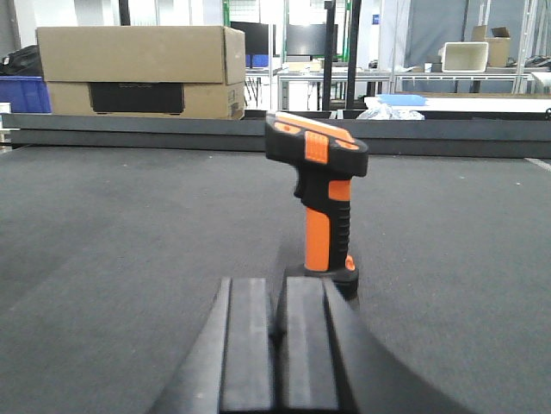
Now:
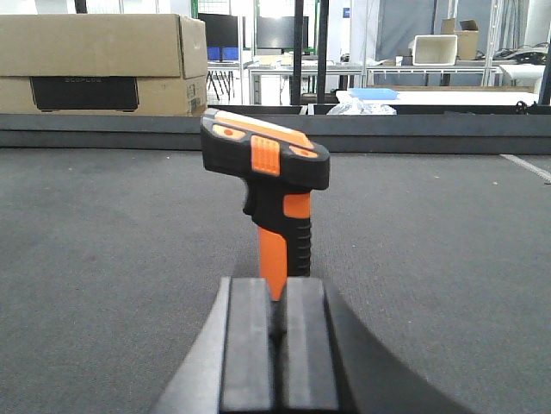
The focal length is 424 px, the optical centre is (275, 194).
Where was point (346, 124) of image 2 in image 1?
[376, 128]
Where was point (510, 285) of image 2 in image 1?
[525, 268]
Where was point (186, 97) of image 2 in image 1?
[227, 101]
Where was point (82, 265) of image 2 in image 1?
[149, 243]
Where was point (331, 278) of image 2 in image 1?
[364, 258]
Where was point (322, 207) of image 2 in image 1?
[354, 201]
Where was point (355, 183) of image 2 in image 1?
[385, 181]
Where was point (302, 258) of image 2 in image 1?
[342, 235]
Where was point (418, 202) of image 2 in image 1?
[444, 199]
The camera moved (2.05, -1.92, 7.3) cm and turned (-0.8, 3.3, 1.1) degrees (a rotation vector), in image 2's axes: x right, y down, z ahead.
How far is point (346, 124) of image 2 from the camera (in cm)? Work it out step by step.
Match in image 1: (376, 128)
Lens distortion: small
Corrected for the turn = (376, 128) rotated by (0.8, -3.3, -1.1) degrees = (349, 121)
Disparity in x = 349 − 346 = 3 px, too small to triangulate
Estimated depth ≈ 94.9 cm
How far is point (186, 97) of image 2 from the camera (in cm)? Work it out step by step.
Match in image 1: (227, 101)
Lens distortion: small
Corrected for the turn = (227, 101) rotated by (0.8, -3.3, -1.1) degrees = (200, 95)
Disparity in x = 200 − 186 = 14 px
Pixels from centre = 200 − 275 = -75 px
Depth = (focal length × move right − pixels from centre × move ahead) / disparity = (424 × 2.05 − (-75) × 7.3) / 14 = (869.2 − (-547.5)) / 14 = 1416.7 / 14 = 101.2 cm
